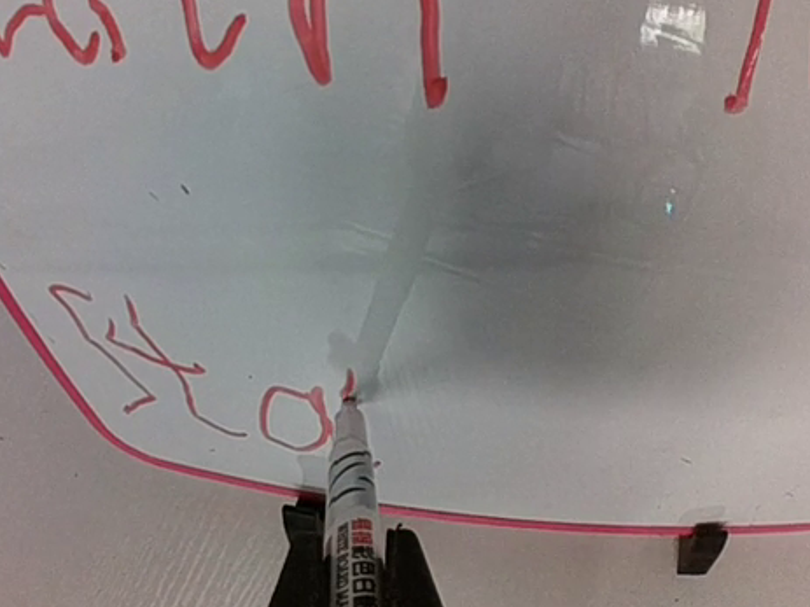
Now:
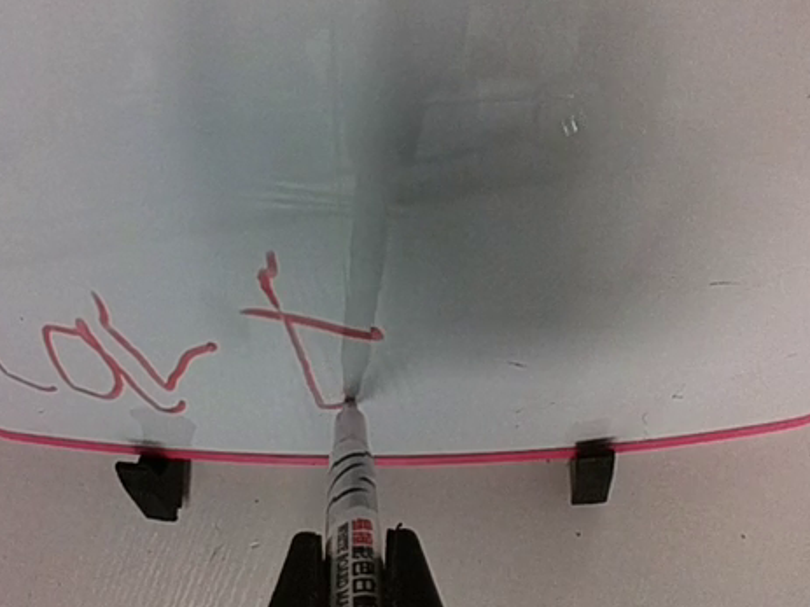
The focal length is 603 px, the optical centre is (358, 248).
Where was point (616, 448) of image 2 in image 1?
[729, 530]
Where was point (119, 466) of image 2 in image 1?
[285, 508]
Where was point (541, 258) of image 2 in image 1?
[739, 385]
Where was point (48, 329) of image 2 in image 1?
[274, 389]
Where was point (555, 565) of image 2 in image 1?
out of view
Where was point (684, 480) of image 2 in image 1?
[767, 561]
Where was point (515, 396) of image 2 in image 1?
[669, 483]
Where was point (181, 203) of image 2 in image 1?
[481, 315]
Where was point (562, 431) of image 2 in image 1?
[690, 513]
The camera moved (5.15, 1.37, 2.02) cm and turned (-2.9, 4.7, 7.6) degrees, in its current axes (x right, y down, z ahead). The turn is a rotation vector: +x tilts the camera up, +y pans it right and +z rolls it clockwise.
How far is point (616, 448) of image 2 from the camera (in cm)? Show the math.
Match in image 1: (729, 530)
Lens distortion: too large to triangulate
Depth ≈ 18.1 cm
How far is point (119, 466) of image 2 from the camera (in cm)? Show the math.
Match in image 1: (285, 508)
Lens distortion: too large to triangulate
Depth ≈ 18.9 cm
